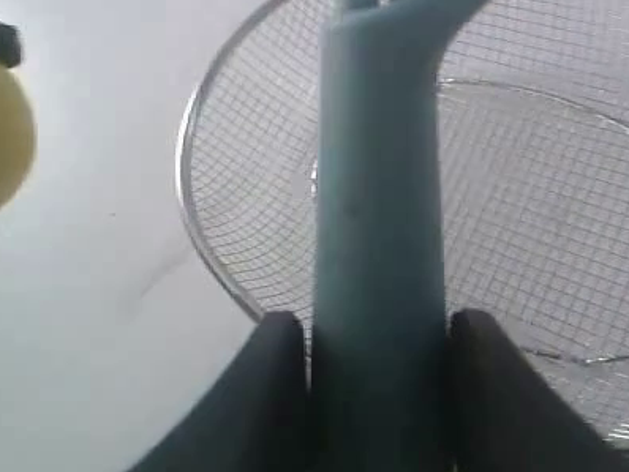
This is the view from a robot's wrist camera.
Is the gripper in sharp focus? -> No, the dark gripper fingers at the bottom look blurry.
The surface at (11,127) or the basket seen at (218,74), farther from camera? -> the basket seen at (218,74)
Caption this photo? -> A gripper and a long teal object over a wire mesh basket on a pale surface.
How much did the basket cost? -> Can't tell from a photo.
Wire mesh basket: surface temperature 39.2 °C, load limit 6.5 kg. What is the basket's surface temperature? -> The basket's surface temperature is given as 39.2 °C.
